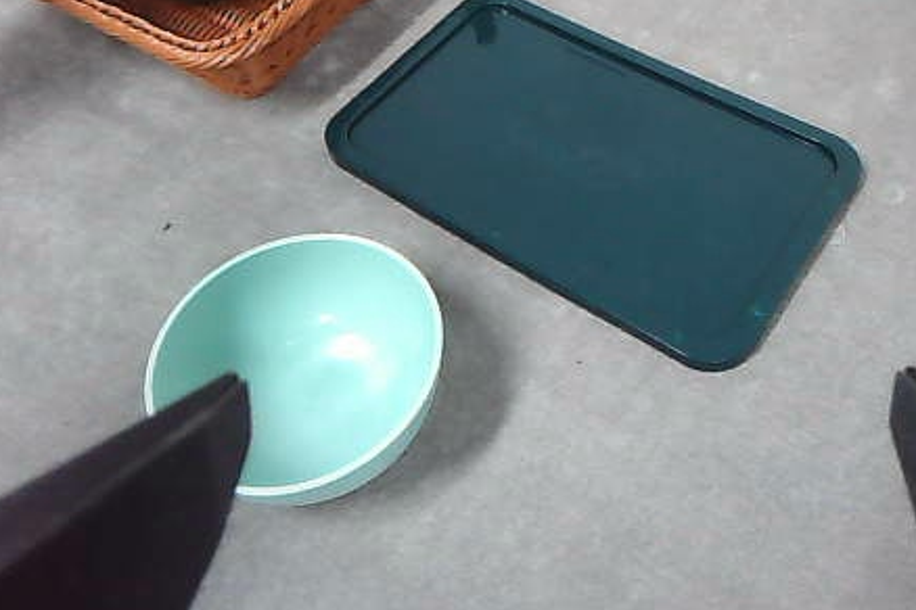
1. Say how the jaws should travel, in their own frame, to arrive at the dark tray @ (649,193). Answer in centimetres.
4.2 centimetres to the right, then 11.8 centimetres down, then 36.0 centimetres forward
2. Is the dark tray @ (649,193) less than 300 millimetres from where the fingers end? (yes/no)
no
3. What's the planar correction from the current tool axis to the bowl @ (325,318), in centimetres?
11.5 centimetres to the left, then 15.1 centimetres down
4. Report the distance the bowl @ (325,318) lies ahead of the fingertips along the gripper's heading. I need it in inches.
roughly 11.2 inches
